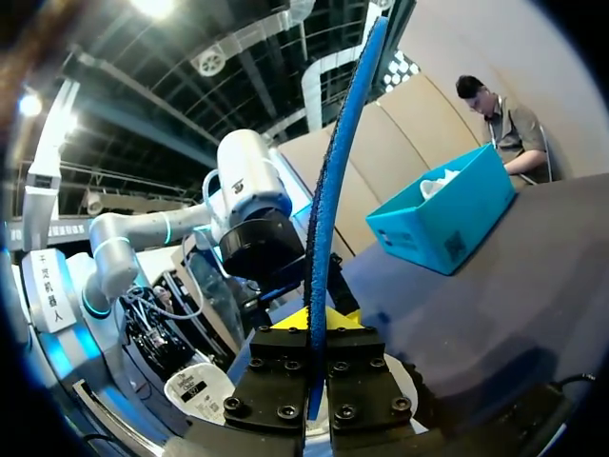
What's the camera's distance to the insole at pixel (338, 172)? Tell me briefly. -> It's 0.07 m away.
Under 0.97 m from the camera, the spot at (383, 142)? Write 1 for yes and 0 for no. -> 0
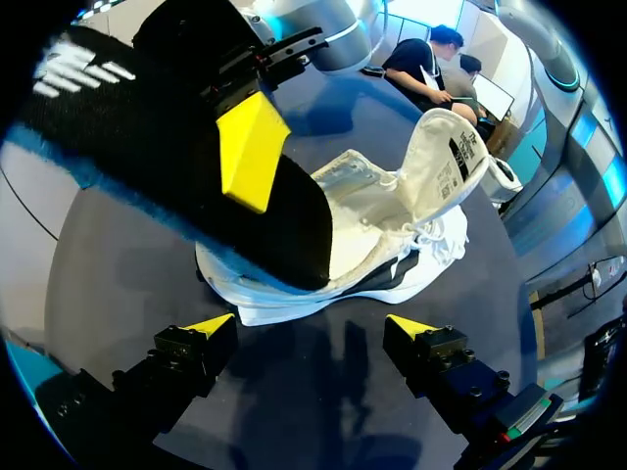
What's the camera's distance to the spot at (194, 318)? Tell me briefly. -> It's 0.18 m away.
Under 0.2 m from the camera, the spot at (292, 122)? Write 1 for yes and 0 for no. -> 0
